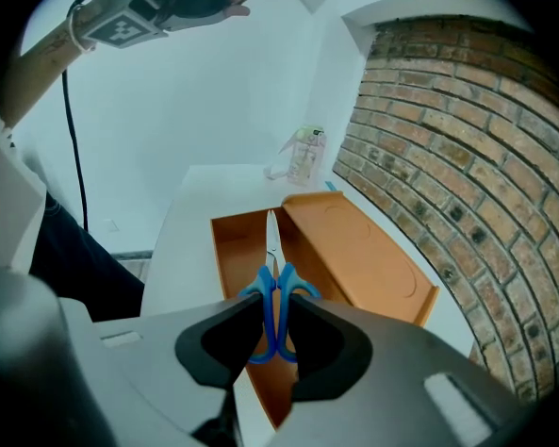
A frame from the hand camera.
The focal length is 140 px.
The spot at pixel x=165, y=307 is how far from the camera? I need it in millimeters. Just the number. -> 138
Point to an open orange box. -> x=234, y=261
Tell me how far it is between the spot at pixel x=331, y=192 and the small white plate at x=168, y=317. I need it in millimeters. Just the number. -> no small white plate in view
